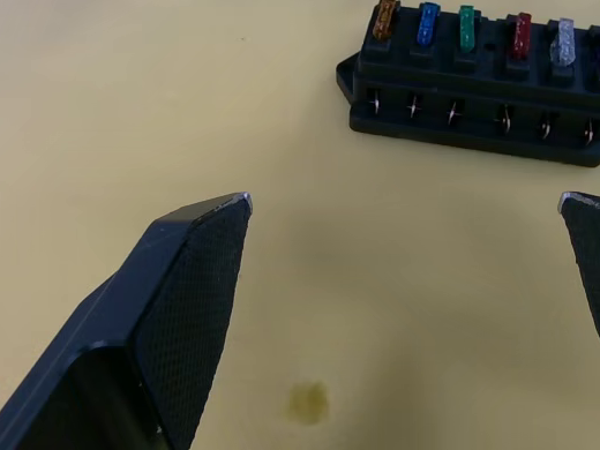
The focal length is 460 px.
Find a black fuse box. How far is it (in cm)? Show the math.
Pixel: (480, 98)
Endpoints: (475, 148), (493, 20)
Size in pixels = √((493 - 475)² + (148 - 20)²) = 129 px
Real size ≈ 4.8 cm
Depth = focal length · real size / size in pixels = 460 · 4.8 / 129 = 17.1 cm
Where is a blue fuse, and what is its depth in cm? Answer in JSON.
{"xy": [430, 10], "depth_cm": 16.5}
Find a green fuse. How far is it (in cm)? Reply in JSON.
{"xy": [467, 10], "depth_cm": 16.3}
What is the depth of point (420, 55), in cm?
15.5
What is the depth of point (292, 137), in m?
0.17
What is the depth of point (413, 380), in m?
0.12
